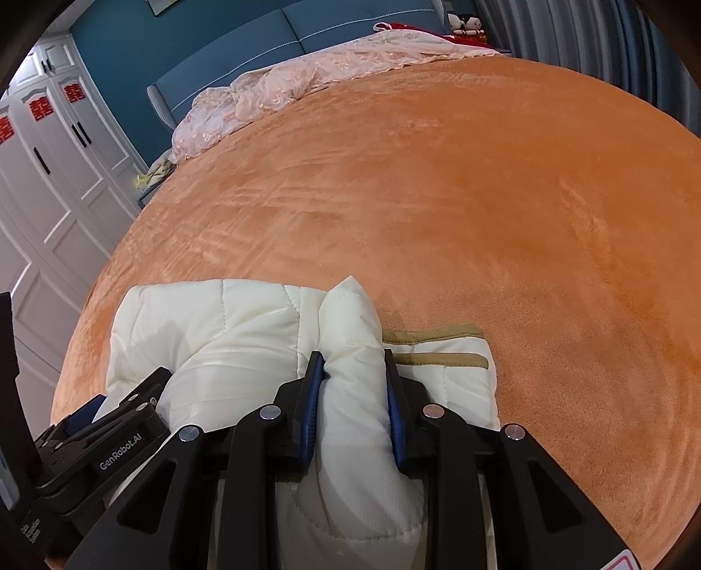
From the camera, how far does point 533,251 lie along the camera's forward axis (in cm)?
14.3

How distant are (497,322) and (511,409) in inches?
1.83

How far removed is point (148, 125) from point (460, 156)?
84.67 inches

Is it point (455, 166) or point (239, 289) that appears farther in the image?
point (455, 166)

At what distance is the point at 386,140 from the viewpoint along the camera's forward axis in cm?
32.0

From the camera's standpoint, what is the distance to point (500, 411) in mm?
100

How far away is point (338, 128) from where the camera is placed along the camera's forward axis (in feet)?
1.391

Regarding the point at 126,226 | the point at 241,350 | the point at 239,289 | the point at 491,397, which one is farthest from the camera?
the point at 126,226

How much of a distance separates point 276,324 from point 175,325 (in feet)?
0.254

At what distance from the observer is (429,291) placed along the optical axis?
6.05 inches

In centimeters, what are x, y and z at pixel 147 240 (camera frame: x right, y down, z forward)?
(-45.9, -12.5, 47.7)

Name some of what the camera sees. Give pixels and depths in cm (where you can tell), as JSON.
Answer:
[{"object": "jacket", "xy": [350, 333], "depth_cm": 11.5}, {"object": "grey curtain", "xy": [614, 39]}]

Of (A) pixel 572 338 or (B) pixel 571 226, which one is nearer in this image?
(A) pixel 572 338

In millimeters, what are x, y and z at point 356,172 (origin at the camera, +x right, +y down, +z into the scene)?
(6, -137, 281)

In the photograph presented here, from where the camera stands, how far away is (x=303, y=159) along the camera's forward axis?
371 millimetres

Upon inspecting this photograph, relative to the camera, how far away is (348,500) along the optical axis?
66mm

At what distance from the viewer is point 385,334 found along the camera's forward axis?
14.1 centimetres

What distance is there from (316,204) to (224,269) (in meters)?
0.117
